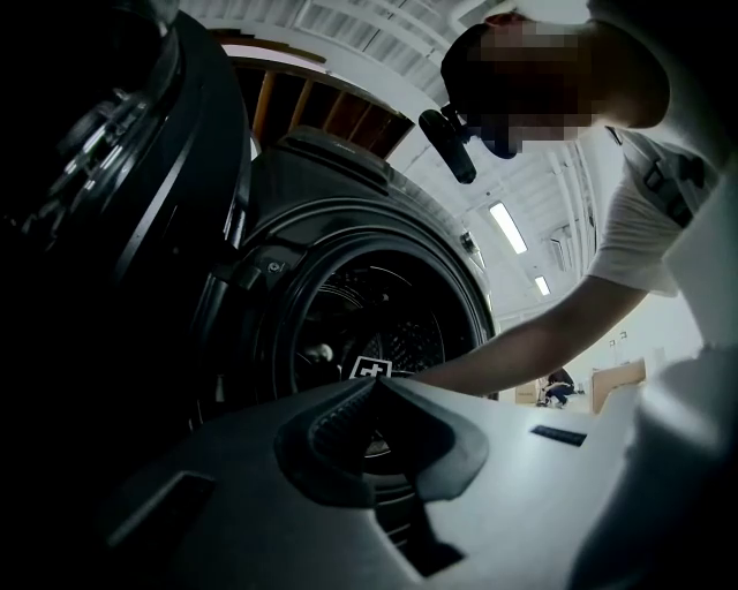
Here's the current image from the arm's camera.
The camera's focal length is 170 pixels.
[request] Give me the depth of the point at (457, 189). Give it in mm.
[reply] That's 1837 mm.
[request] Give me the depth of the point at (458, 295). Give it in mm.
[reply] That's 322 mm.
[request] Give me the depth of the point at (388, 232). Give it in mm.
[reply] That's 246 mm.
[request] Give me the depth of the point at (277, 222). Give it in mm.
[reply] That's 153 mm.
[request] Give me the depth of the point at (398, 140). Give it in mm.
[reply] That's 1432 mm.
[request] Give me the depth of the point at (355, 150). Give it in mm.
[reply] That's 259 mm.
